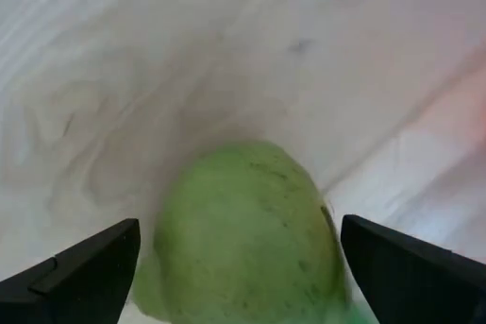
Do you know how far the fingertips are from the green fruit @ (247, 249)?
Something like 14mm.

